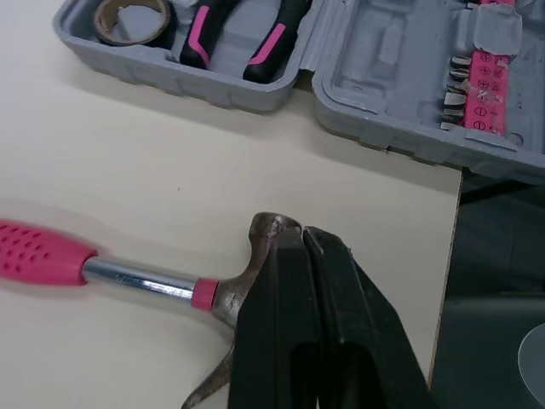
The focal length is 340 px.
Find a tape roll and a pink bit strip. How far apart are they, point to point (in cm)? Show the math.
Tape roll: at (162, 38), depth: about 16.4 cm
Pink bit strip: at (275, 36), depth: about 15.5 cm
Gap across the image: about 5.6 cm
Depth gap = 16.4 - 15.5 = 0.9 cm
Total distance = sqrt(gap across the image^2 + depth gap^2) = sqrt(5.6^2 + 0.9^2) = 5.7 cm
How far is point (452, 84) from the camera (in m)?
0.15
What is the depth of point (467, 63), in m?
0.16
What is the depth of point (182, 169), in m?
0.15
